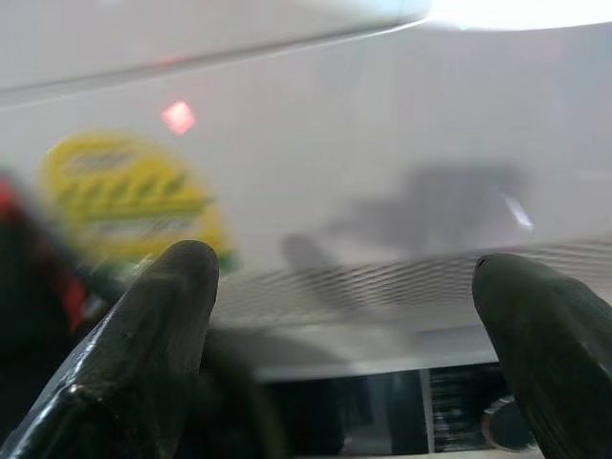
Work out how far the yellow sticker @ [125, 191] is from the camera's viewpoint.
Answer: 16.1 cm
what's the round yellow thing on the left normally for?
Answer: showing printed information
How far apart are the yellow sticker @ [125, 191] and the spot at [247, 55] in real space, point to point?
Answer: 7.9 cm
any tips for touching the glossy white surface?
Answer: Use light contact so the fingers don't scratch the glossy finish.
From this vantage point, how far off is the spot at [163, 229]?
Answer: 17.1 cm
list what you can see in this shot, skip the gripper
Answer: white panel, yellow label, ridged strip, dark items
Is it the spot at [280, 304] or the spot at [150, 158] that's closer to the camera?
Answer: the spot at [150, 158]
